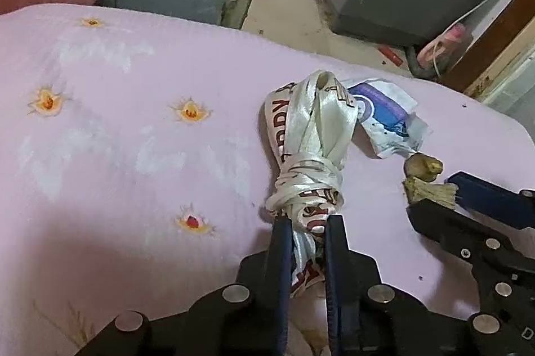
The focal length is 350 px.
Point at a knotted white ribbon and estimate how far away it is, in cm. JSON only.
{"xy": [312, 116], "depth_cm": 13.7}
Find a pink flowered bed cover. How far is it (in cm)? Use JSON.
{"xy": [77, 166], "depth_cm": 10.4}
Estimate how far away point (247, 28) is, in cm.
99.4
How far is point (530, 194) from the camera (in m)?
0.165
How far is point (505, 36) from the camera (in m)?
0.803
